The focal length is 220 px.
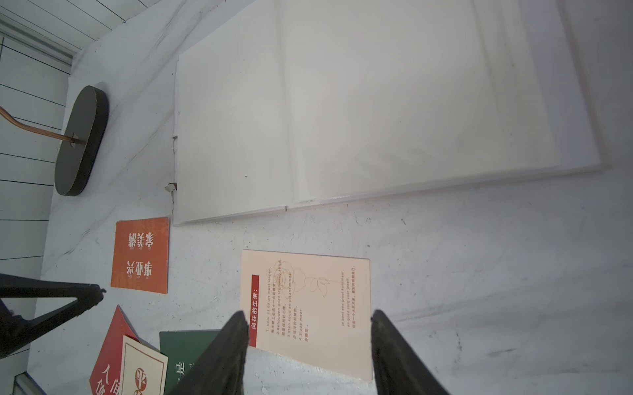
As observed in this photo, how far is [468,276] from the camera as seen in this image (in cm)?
16.0

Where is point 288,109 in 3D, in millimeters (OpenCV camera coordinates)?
(-21, -88, 236)

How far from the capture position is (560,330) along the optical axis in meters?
0.137

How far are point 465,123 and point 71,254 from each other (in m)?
0.693

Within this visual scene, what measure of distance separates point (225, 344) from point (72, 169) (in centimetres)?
59.2

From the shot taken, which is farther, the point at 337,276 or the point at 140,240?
the point at 140,240

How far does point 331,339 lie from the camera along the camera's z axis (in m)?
0.200

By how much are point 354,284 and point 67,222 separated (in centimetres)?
63.2

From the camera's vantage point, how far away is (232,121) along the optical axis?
27.8 centimetres

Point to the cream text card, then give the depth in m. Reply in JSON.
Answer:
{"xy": [308, 307], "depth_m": 0.213}

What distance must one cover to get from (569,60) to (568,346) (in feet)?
0.561

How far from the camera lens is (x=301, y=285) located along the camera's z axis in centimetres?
21.9

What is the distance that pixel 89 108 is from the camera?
1.441 feet

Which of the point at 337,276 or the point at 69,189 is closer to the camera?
the point at 337,276

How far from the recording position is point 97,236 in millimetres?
415

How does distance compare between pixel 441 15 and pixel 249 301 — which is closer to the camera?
pixel 441 15

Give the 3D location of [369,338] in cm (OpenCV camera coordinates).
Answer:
(5.2, 11.1, 18.6)

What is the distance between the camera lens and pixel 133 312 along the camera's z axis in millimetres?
341
